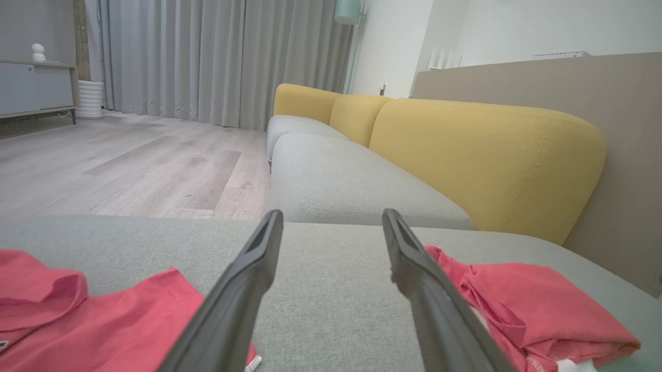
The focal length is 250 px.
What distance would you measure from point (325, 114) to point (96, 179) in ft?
6.594

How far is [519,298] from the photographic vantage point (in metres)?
0.253

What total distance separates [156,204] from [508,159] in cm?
136.3

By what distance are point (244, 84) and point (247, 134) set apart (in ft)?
2.310

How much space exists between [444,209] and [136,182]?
146.2 cm

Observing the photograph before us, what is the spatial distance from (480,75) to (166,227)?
1.467 meters

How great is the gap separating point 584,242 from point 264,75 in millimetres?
3455

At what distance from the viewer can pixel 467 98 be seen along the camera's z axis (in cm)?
130.1

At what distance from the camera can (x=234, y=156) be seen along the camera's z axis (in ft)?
6.671

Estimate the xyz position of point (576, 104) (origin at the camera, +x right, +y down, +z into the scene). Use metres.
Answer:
(0.827, -0.313, 0.811)

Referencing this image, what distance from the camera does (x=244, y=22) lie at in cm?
298.7

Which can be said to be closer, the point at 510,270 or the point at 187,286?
the point at 187,286

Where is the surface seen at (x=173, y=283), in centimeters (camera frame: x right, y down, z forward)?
(-14.8, 8.1, 23.3)

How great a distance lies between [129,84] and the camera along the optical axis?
9.637 ft

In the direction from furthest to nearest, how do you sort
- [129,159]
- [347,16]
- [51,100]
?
[347,16] → [51,100] → [129,159]

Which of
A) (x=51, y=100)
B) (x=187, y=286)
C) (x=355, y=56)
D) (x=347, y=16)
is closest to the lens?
(x=187, y=286)

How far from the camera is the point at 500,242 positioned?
1.656 ft

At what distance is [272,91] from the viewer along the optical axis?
3340 mm

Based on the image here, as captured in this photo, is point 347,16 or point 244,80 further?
point 244,80

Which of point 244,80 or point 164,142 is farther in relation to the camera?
point 244,80

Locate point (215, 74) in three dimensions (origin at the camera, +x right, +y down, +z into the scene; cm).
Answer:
(-144.0, -153.2, 310.5)

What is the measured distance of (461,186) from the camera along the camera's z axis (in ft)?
2.794

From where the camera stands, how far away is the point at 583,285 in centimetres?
38.3
